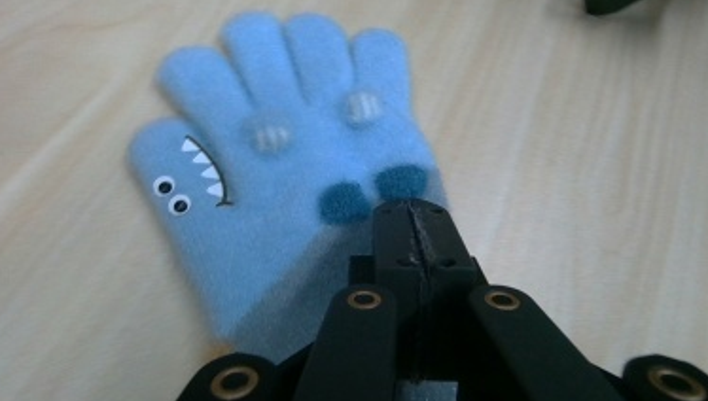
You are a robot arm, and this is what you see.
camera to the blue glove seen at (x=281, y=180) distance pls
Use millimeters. 106 millimeters.
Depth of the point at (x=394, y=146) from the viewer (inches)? 4.4 inches.
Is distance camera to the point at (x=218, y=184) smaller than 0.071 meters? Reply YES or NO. NO.
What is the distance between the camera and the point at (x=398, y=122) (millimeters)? 127 millimeters.
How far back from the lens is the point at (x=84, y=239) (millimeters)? 106 millimeters.
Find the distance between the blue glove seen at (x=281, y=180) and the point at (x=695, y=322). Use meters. 0.134 meters.
